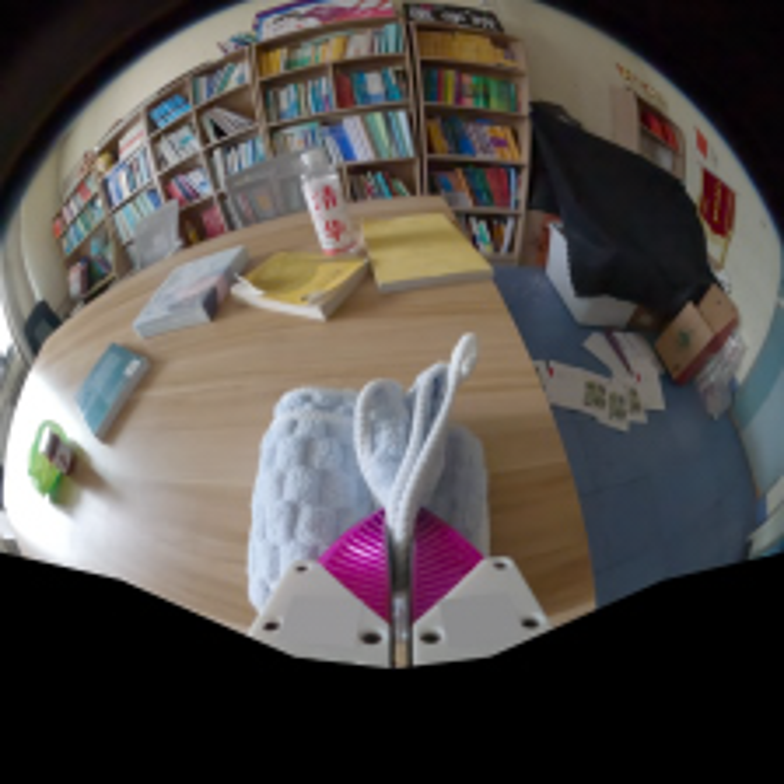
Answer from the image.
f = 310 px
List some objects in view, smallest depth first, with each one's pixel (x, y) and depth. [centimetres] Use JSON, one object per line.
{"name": "white bottle", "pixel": [320, 183], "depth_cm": 38.6}
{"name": "yellow book", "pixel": [306, 285], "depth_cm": 43.7}
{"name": "gray book", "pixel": [190, 295], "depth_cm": 44.4}
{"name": "yellow book", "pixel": [407, 253], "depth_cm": 47.7}
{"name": "gray chair", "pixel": [267, 190], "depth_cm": 100.3}
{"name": "wooden bookshelf", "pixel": [432, 166], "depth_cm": 139.3}
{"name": "wooden bookshelf", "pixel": [407, 169], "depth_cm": 143.0}
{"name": "cardboard box", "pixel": [558, 267], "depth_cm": 148.7}

